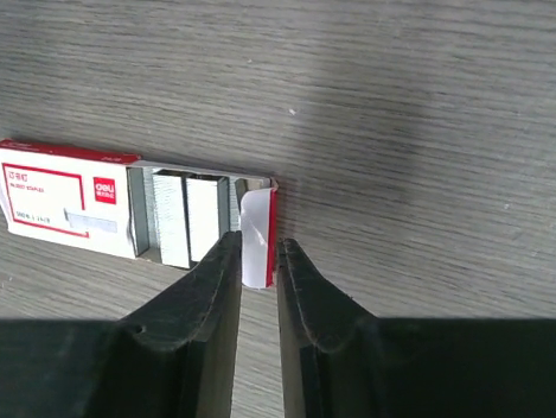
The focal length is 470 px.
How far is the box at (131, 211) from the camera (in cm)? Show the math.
Actual span ≈ 4.0 cm
Opposite edges: (123, 257), (141, 156)
Span in pixels = √((141 − 123)² + (257 − 156)²) = 103 px
Depth = focal length × actual span ÷ span in pixels = 470 × 4.0 ÷ 103 = 18.3 cm
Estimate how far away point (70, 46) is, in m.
0.17
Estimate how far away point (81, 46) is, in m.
0.17
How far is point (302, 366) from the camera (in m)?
0.06
